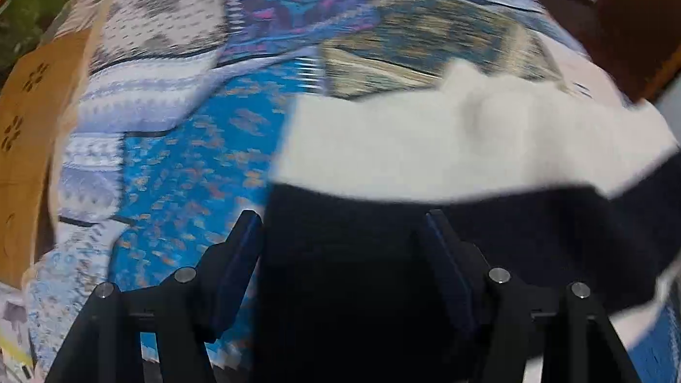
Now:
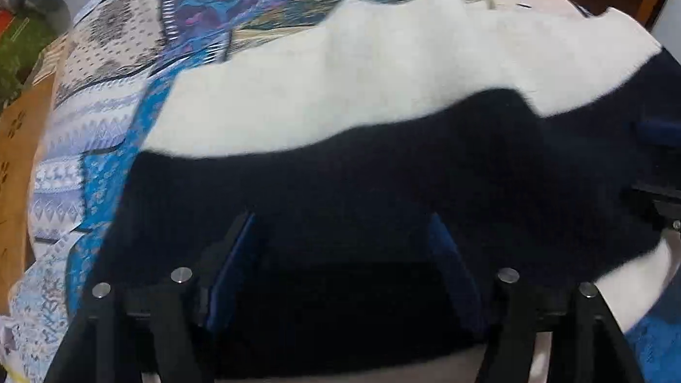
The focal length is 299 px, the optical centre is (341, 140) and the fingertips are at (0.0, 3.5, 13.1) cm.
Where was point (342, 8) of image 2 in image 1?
[458, 70]
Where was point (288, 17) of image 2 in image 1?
[387, 51]
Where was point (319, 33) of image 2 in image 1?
[448, 98]
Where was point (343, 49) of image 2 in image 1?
[473, 122]
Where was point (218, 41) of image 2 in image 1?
[306, 53]
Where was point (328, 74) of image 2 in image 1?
[459, 141]
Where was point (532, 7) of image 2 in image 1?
[587, 90]
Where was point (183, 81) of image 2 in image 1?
[313, 114]
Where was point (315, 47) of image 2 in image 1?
[446, 112]
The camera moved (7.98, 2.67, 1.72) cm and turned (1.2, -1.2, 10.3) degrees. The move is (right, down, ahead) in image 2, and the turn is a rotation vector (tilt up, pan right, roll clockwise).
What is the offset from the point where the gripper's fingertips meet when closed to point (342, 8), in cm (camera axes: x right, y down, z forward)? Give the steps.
Same point in image 1: (458, 70)
Lens distortion: too large to triangulate
Depth by eye ≈ 18.5 cm
Right of the camera ≈ 0.1 cm
Down from the camera ≈ -8.8 cm
From the fingertips = (right, down, depth) - fingertips = (0.1, -8.8, 18.5) - (0.0, 3.5, 13.1) = (0.1, -12.3, 5.4) cm
If I closed now, would that point be between the fingertips? no
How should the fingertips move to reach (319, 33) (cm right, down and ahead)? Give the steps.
Same point in image 1: (448, 98)
Lens distortion: small
With the camera's turn undone = (448, 98) rotated by (-1.2, 1.2, -10.3) degrees = (446, 85)
Disparity in x = 446 - 319 = 127 px
Pixels from centre = 446 - 341 = 105 px
Depth = (focal length · move right - pixels from centre · move ahead) / disparity = (299 · 7.98 - 105 · 1.72) / 127 = (2386.02 - 180.6) / 127 = 2205.42 / 127 = 17.4 cm
Right of the camera ≈ -1.4 cm
Down from the camera ≈ -6.5 cm
From the fingertips = (right, down, depth) - fingertips = (-1.4, -6.5, 17.4) - (0.0, 3.5, 13.1) = (-1.4, -10.0, 4.3) cm
If I closed now, would that point be between the fingertips? no
